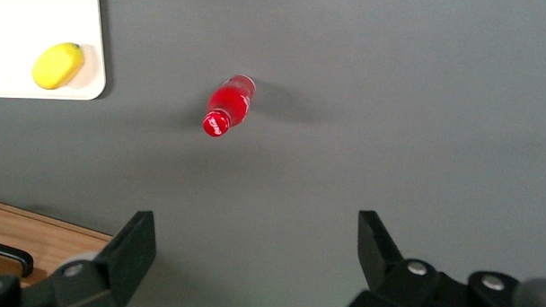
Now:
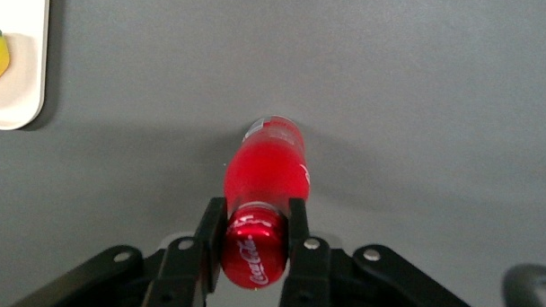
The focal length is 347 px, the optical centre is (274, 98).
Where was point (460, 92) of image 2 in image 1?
[342, 50]
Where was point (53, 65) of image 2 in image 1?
[107, 59]
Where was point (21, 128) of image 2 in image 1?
[95, 98]
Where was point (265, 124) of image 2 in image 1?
[230, 79]
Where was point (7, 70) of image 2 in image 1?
[82, 66]
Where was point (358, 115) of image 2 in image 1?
[285, 69]
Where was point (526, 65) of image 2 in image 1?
[378, 31]
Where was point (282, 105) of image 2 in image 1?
[241, 68]
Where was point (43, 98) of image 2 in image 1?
[105, 79]
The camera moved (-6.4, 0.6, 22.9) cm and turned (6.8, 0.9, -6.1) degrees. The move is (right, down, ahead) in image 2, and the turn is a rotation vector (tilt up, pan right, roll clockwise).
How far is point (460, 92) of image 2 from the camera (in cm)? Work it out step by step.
In image 1: (342, 50)
Lens distortion: small
Without the rotation = (342, 50) rotated by (-6.8, -0.9, 6.1) degrees = (338, 99)
Parallax in x = 338 − 460 = -122 px
Pixels from centre = 338 − 274 = 64 px
Depth = (focal length × move right − pixels from centre × move ahead) / parallax = (347 × (-6.4) − 64 × 22.9) / (-122) = (-2220.8 − 1465.6) / (-122) = -3686.4 / (-122) = 30.2 cm
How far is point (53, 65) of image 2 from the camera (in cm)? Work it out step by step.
In image 1: (107, 59)
Lens distortion: small
Without the rotation = (107, 59) rotated by (-6.8, -0.9, 6.1) degrees = (105, 82)
Parallax in x = 105 − 53 = 52 px
Pixels from centre = 105 − 274 = -169 px
Depth = (focal length × move right − pixels from centre × move ahead) / parallax = (347 × (-6.4) − (-169) × 22.9) / 52 = (-2220.8 − (-3870.1)) / 52 = 1649.3 / 52 = 31.7 cm
